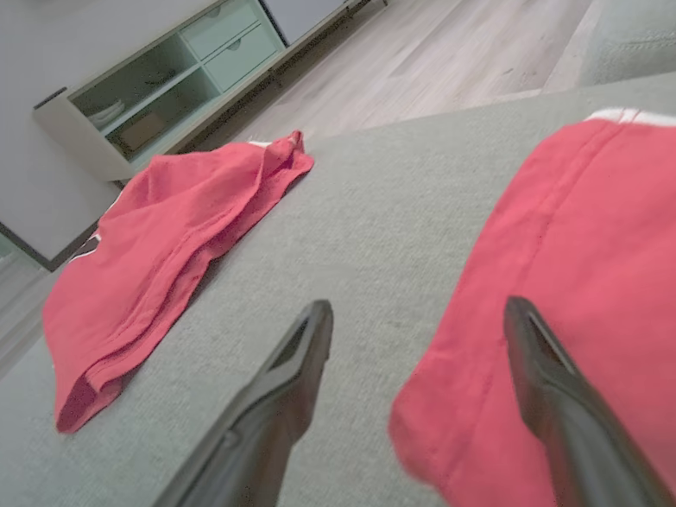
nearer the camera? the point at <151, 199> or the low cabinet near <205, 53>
The point at <151, 199>.
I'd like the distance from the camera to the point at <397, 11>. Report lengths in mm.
Around 2468 mm.
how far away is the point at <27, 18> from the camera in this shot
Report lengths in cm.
Around 187.5 cm.
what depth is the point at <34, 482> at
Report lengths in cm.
Around 26.7 cm.
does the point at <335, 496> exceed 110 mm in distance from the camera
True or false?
True.
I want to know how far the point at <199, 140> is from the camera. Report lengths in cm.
Around 242.6 cm.
